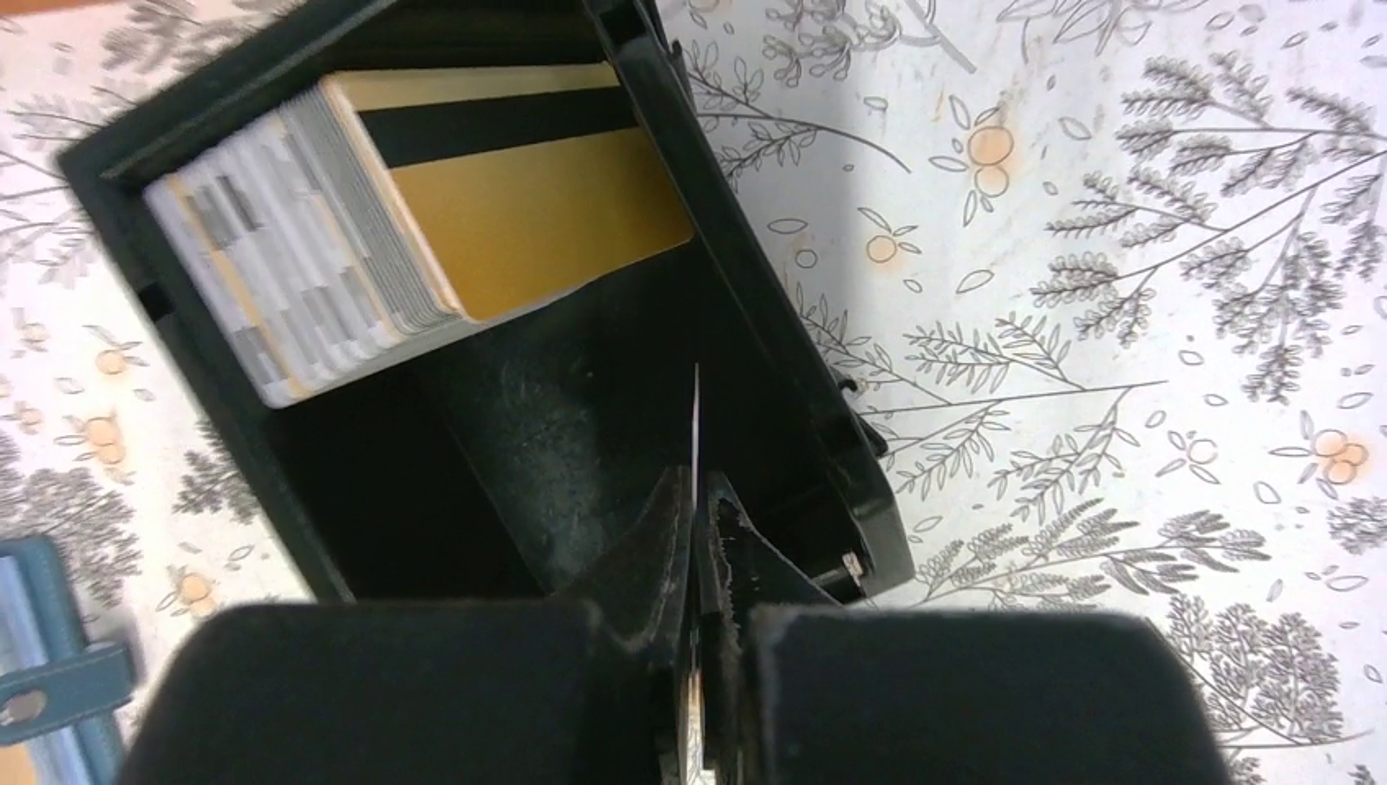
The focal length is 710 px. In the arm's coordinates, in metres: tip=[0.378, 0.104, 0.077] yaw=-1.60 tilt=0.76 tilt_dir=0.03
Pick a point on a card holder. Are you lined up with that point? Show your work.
Card holder: pixel (69, 677)
Going straight down, the gripper lands at: (713, 431)
Offset right in the image ≈ -0.202 m
Offset up in the image ≈ -0.075 m
Image right, in the arm's axes = (cos(yaw), sin(yaw)) = (cos(-1.60), sin(-1.60)) = (-0.029, -1.000)
Image up, in the arm's axes = (-sin(yaw), cos(yaw)) = (1.000, -0.029)
Move = offset right × image right + offset up × image up = -0.202 × (-0.029, -1.000) + (-0.075) × (1.000, -0.029) = (-0.069, 0.204) m
Goal = tip + move = (0.378, 0.104) + (-0.069, 0.204) = (0.309, 0.308) m
Length of the move = √((-0.069)² + 0.204²) = 0.215 m
Lined up (within 0.02 m)? 0.215 ≥ 0.02, so no
